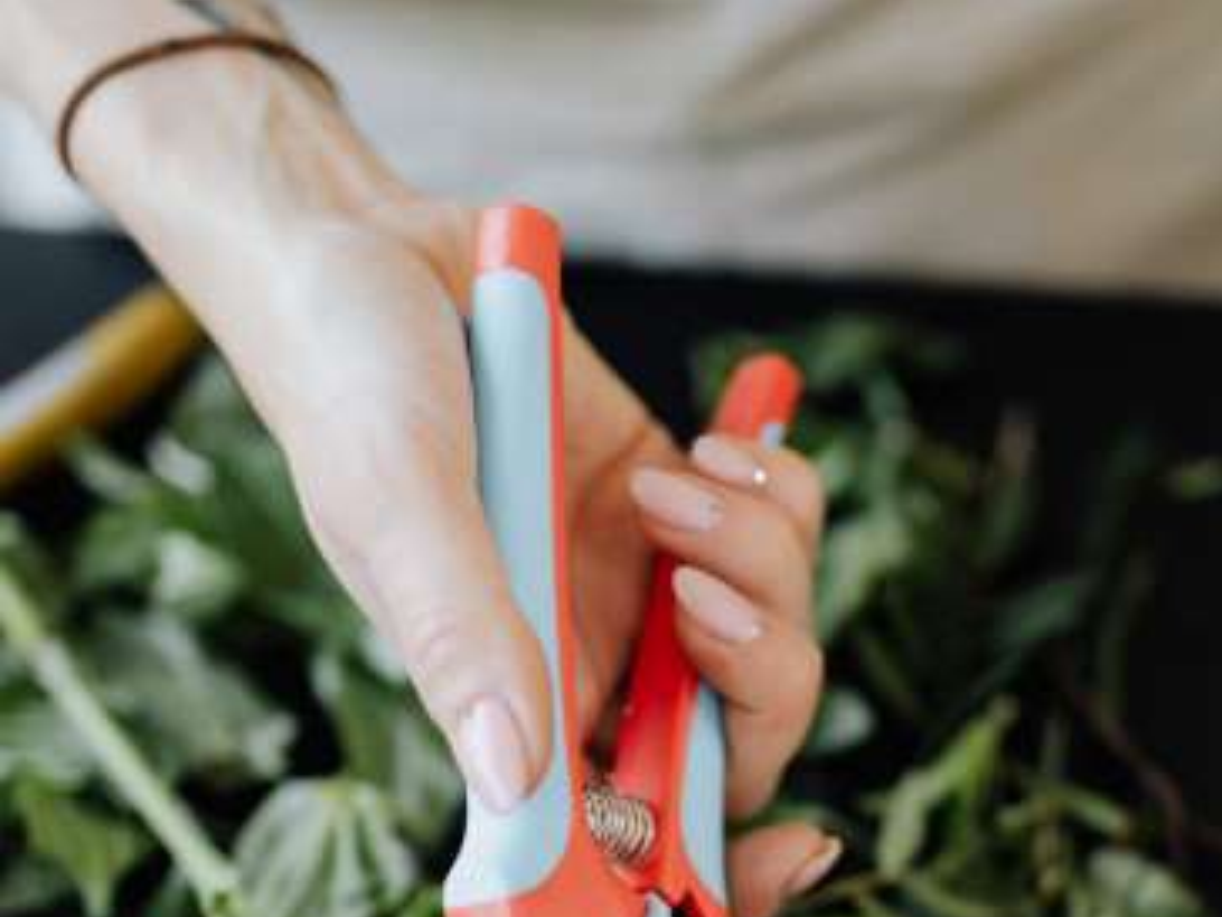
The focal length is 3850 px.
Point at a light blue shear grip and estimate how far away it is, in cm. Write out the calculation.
Location: (525, 569)
Edge pixels: (511, 267), (518, 891)
Apparent size = sqrt((518 - 511)**2 + (891 - 267)**2) = 624 px
Actual size ~ 9.5 cm
Depth = focal length * actual size / apparent size = 3850 * 9.5 / 624 = 58.6 cm
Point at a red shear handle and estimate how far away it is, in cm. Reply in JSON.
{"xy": [693, 710], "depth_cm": 62.0}
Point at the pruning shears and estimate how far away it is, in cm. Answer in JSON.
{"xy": [595, 871], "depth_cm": 56.8}
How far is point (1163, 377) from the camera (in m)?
0.80
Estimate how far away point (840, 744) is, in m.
0.69
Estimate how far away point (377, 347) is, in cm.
59.4
